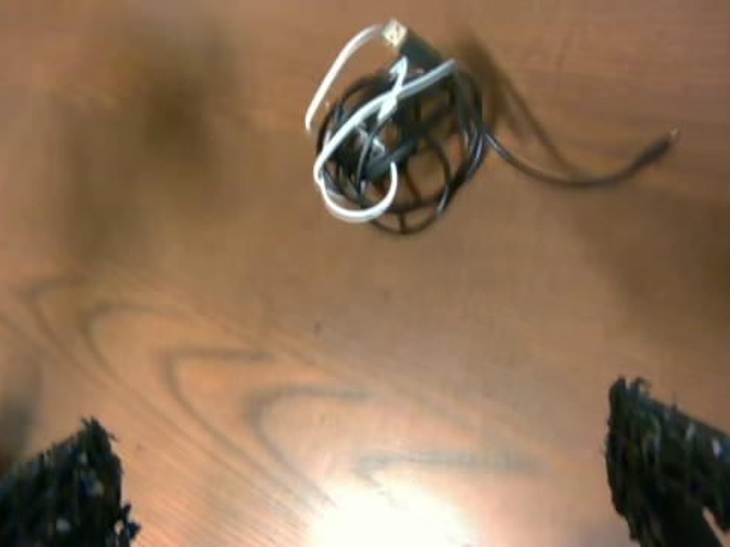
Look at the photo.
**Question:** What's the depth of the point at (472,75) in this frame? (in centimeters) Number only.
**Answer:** 37.4

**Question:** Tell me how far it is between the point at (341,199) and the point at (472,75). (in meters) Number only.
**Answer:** 0.137

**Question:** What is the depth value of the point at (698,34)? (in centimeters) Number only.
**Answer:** 32.4

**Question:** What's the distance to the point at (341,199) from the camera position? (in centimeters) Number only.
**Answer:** 36.5

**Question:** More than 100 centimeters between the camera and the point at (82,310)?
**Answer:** no

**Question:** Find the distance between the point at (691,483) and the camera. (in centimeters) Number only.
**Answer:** 7.1

